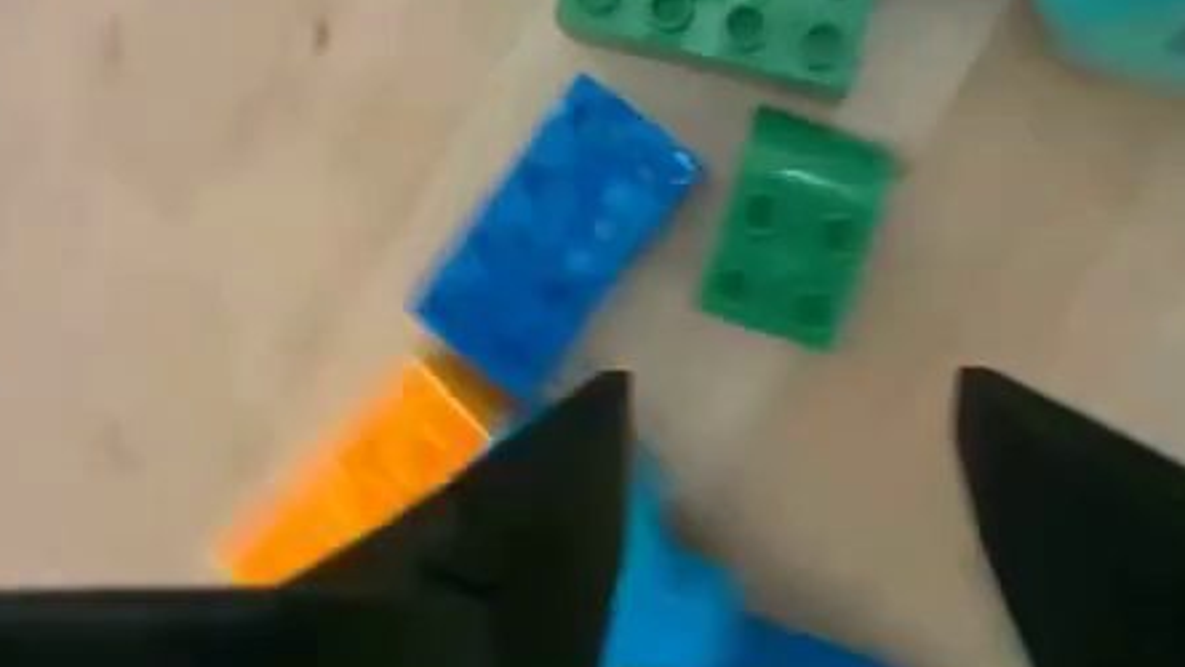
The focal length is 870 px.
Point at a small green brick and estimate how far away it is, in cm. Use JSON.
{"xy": [788, 222], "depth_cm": 18.1}
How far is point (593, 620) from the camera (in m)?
0.09
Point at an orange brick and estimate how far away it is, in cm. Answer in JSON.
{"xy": [358, 476], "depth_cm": 18.7}
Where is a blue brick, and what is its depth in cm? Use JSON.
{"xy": [556, 238], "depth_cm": 18.2}
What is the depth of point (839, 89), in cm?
18.3
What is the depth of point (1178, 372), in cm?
19.7
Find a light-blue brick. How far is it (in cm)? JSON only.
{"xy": [689, 625], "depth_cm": 18.5}
